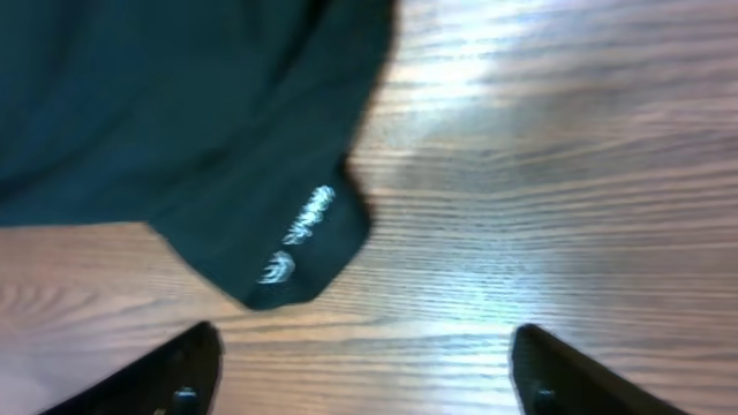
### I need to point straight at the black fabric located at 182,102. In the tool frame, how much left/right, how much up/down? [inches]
4.0 inches left, 1.5 inches up

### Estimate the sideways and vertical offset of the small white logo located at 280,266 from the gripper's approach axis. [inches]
2.0 inches left, 2.1 inches down

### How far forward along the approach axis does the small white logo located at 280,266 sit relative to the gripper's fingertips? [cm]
11.3 centimetres

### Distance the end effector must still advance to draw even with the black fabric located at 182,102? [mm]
140 millimetres

